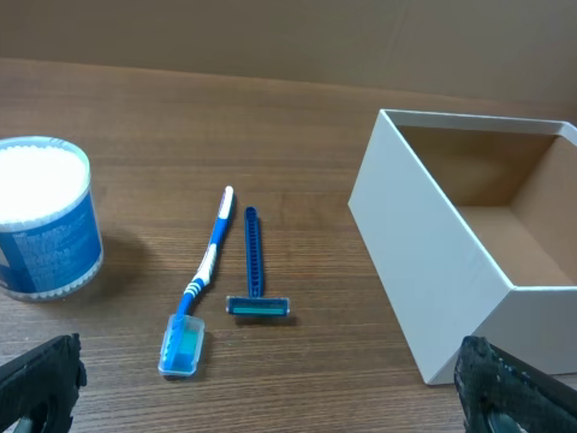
- in the picture how much farther away the spot at pixel [313, 219] is than the spot at pixel [261, 392]
(in millimetres)
- roughly 129 millimetres
- in the picture how much farther away the spot at pixel [302, 147] is than the spot at pixel [21, 321]
(in millimetres)
- roughly 217 millimetres
- in the picture how much farther away the spot at pixel [16, 53] is than the spot at pixel [426, 117]
(in millimetres)
- roughly 182 millimetres
